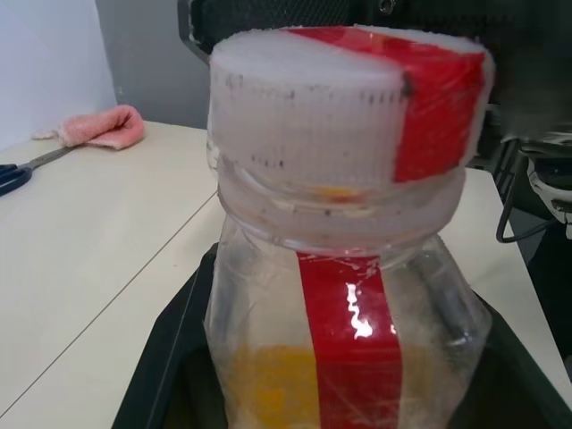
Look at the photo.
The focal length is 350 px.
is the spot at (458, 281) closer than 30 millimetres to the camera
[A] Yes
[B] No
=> B
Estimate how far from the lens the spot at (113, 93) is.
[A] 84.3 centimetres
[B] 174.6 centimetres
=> A
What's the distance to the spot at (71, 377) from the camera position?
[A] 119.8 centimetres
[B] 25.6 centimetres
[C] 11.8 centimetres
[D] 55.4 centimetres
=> B
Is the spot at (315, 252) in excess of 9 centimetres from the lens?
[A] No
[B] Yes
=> A
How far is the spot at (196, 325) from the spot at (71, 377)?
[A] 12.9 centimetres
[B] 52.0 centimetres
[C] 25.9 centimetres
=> C
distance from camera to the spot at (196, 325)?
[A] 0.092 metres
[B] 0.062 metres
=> B
